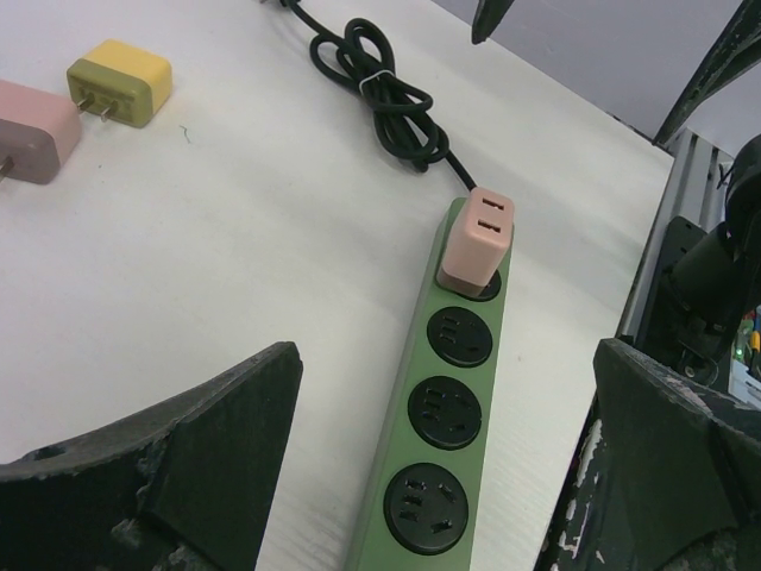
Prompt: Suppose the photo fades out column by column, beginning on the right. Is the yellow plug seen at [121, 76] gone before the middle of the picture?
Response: no

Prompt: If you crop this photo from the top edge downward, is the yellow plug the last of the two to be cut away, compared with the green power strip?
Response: no

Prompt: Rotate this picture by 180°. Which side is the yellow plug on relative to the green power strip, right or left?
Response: right

